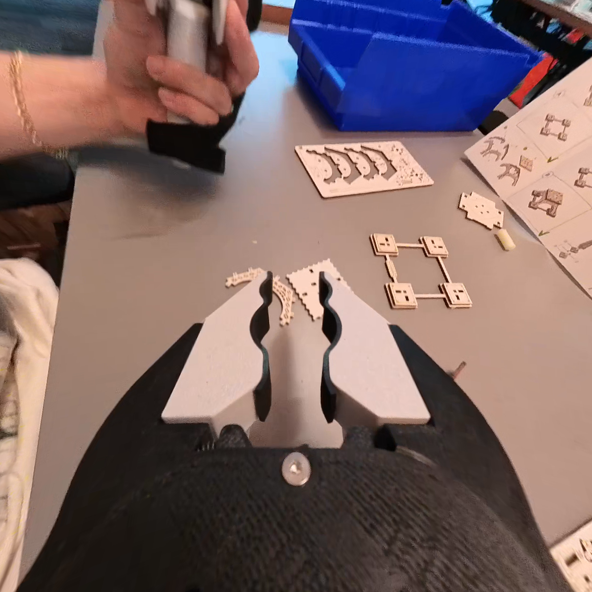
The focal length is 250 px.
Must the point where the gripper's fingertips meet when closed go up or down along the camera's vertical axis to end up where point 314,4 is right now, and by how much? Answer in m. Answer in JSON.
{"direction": "up", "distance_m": 0.417}

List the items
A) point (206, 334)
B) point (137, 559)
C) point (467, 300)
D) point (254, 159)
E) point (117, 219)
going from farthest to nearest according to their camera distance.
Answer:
point (254, 159)
point (467, 300)
point (117, 219)
point (206, 334)
point (137, 559)

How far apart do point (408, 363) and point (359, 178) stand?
0.923 ft

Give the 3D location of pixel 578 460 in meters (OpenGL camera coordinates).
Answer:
(0.213, -0.124, -0.187)

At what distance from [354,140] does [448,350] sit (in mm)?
299

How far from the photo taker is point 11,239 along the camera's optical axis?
0.675 m

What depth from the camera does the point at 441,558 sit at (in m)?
0.039

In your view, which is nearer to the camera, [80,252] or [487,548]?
[487,548]

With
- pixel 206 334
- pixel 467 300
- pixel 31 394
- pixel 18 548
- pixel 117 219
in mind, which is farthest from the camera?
pixel 467 300

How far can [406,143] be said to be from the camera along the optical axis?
1.205ft

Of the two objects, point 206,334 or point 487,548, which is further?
point 206,334

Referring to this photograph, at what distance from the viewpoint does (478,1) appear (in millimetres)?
3523

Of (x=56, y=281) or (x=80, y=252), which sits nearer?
(x=80, y=252)

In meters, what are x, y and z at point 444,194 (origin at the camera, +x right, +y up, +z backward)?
(0.193, 0.131, -0.322)

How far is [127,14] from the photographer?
0.503 feet

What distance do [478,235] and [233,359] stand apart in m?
0.333

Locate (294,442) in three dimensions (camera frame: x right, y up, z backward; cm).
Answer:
(-0.1, -9.4, -15.9)

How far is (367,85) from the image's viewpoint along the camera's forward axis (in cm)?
29.9

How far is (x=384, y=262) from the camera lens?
0.247 meters

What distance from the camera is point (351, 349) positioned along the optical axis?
0.082 metres

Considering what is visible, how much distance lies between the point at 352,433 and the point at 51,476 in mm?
172

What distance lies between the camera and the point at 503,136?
1.114ft

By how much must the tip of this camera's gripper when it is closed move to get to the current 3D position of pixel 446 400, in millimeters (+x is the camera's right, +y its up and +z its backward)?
(41, -43, 86)

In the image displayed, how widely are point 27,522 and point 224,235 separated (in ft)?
0.681

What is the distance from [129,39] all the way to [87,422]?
0.246 meters

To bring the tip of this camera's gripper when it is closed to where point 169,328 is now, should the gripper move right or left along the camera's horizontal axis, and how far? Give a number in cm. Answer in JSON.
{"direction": "left", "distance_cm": 9.1}

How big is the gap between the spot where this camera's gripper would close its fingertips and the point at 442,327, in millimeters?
155
